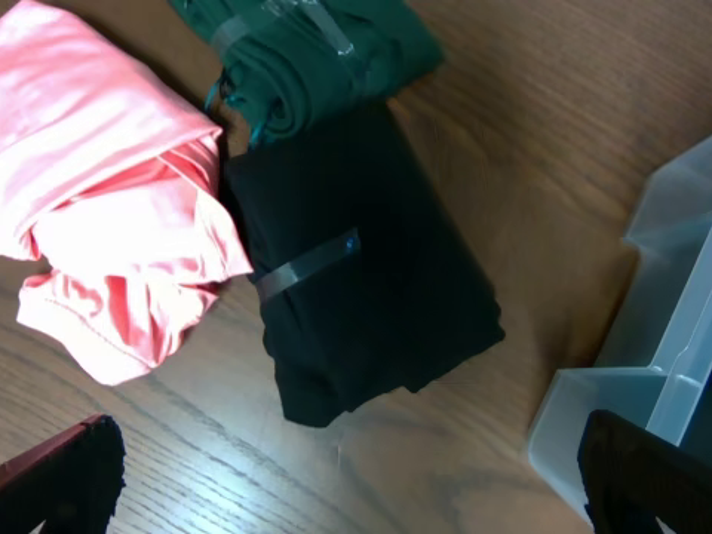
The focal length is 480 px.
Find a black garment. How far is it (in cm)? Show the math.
Pixel: (378, 324)
Opposite edges: (306, 133), (400, 384)
Size in the image = sqrt((400 - 306)**2 + (384 - 133)**2) = 268 px
Real size ~ 15.9 cm
Distance = focal length * real size / size in the image = 480 * 15.9 / 268 = 28.5 cm
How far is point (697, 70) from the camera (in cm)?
36.1
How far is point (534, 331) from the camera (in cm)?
33.0
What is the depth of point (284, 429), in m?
0.313
